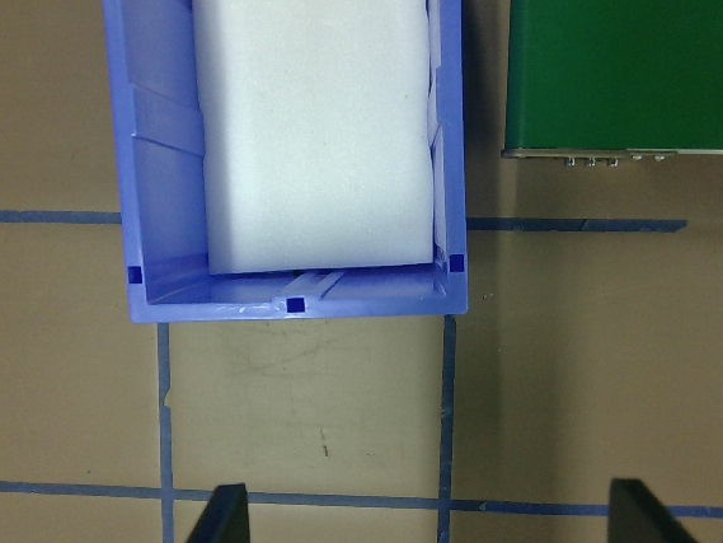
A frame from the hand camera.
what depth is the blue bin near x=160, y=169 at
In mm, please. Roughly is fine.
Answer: 376 millimeters
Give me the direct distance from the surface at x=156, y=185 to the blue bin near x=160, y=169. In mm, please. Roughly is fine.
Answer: 12 millimeters
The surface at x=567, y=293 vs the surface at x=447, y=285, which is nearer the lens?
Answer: the surface at x=447, y=285
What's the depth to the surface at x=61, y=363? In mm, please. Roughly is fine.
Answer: 506 millimeters
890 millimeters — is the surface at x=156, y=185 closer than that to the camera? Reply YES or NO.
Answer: YES
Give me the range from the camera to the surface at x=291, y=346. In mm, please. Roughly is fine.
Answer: 487 millimeters
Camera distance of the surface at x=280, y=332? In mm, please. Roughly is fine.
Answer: 487 millimeters
